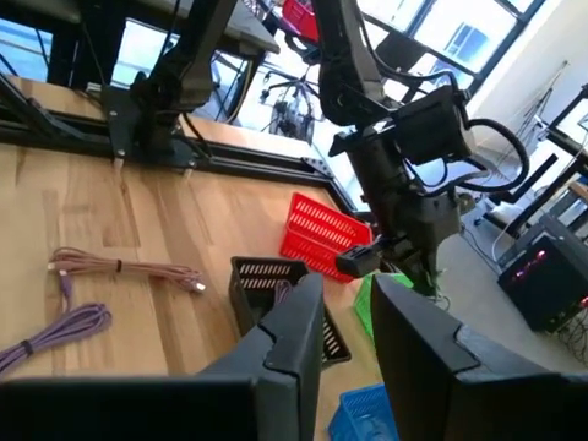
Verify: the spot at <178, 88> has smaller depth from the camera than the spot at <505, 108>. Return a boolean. True
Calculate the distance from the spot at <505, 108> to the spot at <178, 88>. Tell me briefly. ~18.7 ft
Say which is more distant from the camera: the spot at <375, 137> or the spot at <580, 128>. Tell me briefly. My answer is the spot at <580, 128>.
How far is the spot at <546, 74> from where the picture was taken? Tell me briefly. Looks like 16.4 ft.
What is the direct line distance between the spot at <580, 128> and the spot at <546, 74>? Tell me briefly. ~7.5 ft
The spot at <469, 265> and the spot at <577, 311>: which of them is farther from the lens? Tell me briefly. Farther: the spot at <469, 265>
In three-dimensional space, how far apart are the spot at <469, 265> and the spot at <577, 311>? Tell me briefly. About 2.4 ft apart.
